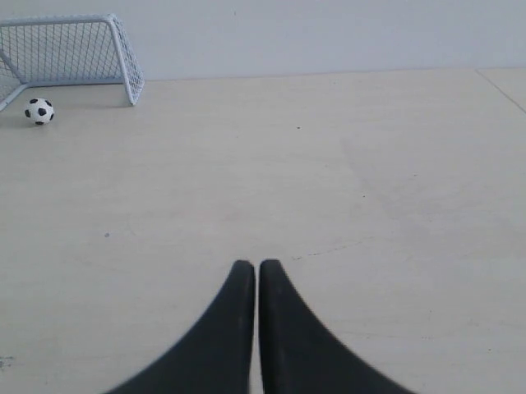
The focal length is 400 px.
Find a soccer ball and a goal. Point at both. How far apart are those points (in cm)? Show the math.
Soccer ball: pixel (39, 111), depth ≈ 53.9 cm
Goal: pixel (85, 49), depth ≈ 61.1 cm
Difference across the image ≈ 10.8 cm
Depth difference = 61.1 − 53.9 = 7.2 cm
Distance = √(difference across the image² + depth difference²) = √(10.8² + 7.2²) = 13.0 cm
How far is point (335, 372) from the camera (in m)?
0.065
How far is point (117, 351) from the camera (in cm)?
28.8
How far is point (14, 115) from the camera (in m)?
0.575
